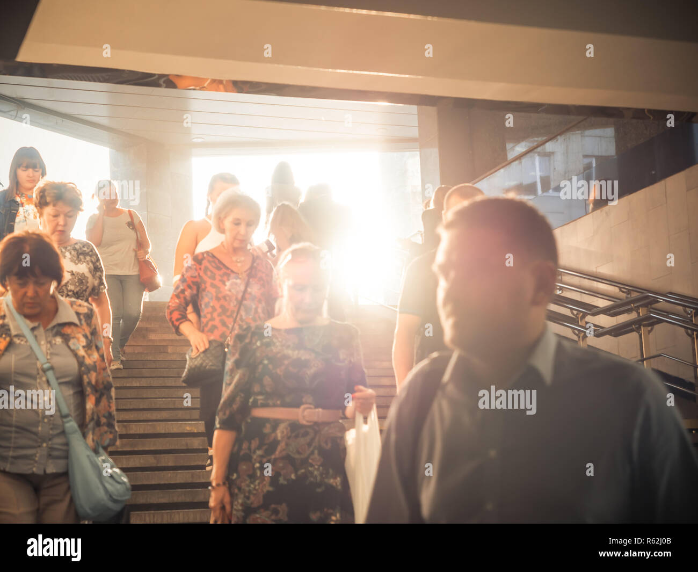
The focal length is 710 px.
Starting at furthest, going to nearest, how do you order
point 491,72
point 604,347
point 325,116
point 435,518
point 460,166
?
1. point 325,116
2. point 460,166
3. point 604,347
4. point 491,72
5. point 435,518

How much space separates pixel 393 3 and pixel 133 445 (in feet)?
11.4

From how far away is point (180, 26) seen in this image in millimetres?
4746

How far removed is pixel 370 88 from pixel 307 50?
1.85ft

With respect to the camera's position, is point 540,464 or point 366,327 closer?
point 540,464

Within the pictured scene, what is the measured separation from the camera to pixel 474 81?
5.21 m

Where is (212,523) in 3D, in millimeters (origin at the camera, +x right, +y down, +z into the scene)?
(-576, 1007, 3025)

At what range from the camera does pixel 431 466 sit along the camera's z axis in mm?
2039

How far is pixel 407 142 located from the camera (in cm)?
1520

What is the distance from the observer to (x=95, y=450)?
326cm

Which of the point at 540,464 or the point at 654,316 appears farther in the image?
the point at 654,316

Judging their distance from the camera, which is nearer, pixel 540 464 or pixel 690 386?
pixel 540 464

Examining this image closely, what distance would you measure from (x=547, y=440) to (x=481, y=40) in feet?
12.4

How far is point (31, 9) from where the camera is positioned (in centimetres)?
450

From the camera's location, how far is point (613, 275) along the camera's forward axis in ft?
24.0

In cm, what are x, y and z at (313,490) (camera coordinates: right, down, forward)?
(-15, 84, 295)

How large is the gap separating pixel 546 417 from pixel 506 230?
56cm

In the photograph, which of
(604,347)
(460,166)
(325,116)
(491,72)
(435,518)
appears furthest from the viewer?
(325,116)

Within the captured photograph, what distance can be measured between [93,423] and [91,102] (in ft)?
34.1

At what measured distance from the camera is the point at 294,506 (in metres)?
2.94

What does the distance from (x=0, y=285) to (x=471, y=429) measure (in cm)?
239

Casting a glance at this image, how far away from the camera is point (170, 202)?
14.4 metres

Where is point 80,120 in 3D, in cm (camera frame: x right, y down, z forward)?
(-493, -304, 1310)
